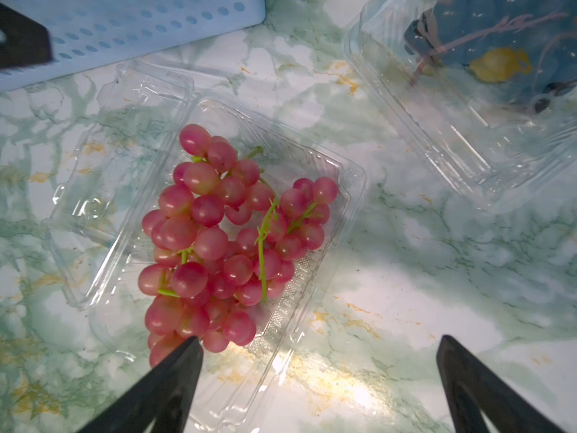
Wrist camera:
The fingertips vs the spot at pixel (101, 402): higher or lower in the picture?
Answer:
The fingertips are higher in the picture.
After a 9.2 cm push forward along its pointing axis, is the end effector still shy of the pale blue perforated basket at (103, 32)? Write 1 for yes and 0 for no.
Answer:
1
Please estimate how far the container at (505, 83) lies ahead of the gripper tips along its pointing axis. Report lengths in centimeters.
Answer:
Approx. 14 cm.
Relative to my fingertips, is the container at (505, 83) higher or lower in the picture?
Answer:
In the picture, the container at (505, 83) appears higher than the fingertips.
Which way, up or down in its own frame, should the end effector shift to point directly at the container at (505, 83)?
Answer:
Go up.
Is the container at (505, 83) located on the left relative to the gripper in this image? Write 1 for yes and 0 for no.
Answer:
0
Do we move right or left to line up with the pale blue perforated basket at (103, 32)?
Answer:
The pale blue perforated basket at (103, 32)? left.
